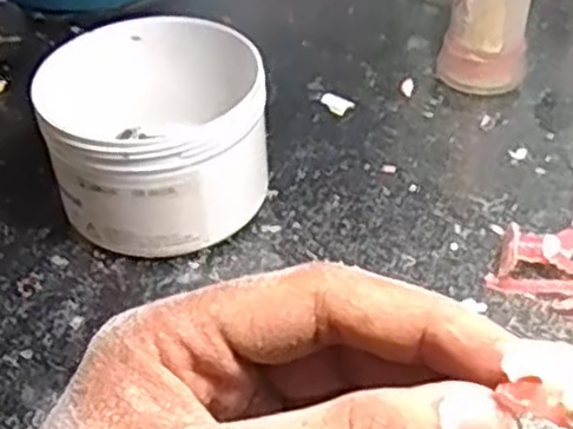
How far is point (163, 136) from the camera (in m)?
0.34
